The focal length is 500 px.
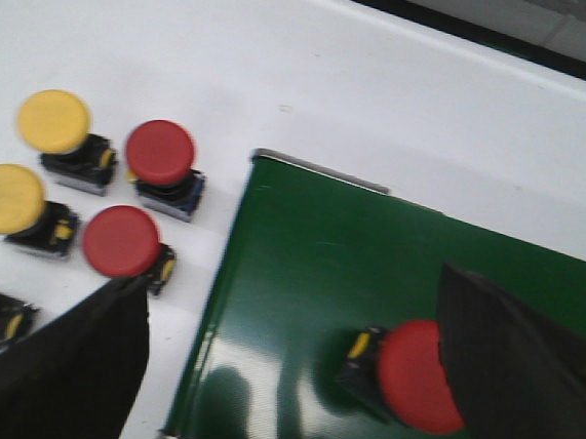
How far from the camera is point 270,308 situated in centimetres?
26.0

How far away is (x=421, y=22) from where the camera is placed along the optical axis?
0.413m

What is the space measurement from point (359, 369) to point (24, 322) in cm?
19.3

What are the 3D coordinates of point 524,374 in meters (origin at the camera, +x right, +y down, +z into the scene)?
(0.038, 0.025, 0.085)

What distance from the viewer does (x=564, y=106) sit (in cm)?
40.2

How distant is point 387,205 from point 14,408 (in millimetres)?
235

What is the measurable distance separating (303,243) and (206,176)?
10.8cm

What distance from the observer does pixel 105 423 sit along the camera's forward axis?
94 mm

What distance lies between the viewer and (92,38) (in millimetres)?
369

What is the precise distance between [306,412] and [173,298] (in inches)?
4.58

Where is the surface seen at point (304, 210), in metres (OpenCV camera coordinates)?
(0.006, -0.005, 0.277)

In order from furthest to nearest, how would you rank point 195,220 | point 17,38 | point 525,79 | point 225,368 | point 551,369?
point 525,79, point 17,38, point 195,220, point 225,368, point 551,369

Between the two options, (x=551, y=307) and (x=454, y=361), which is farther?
(x=551, y=307)

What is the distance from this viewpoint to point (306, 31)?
39.5 cm

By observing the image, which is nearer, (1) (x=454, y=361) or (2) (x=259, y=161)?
(1) (x=454, y=361)

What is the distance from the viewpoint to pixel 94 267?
250 millimetres

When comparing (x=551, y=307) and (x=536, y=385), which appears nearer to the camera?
(x=536, y=385)

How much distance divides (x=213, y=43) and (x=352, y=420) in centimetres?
28.1

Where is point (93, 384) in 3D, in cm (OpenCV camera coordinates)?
(-3.4, 2.8, 8.9)

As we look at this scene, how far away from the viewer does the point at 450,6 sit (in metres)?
0.397

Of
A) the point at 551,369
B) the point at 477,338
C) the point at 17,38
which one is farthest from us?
the point at 17,38

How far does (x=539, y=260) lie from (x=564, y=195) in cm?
12.1

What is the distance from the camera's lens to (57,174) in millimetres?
311
